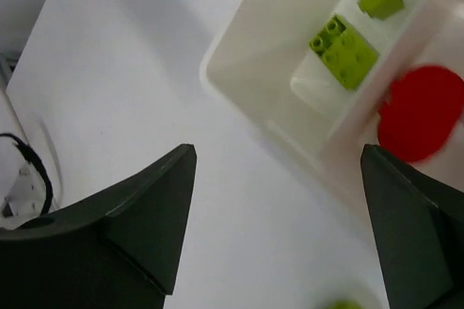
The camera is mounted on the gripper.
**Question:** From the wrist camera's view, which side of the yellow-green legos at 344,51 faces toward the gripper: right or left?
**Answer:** left

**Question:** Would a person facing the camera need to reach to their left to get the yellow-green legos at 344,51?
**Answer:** yes

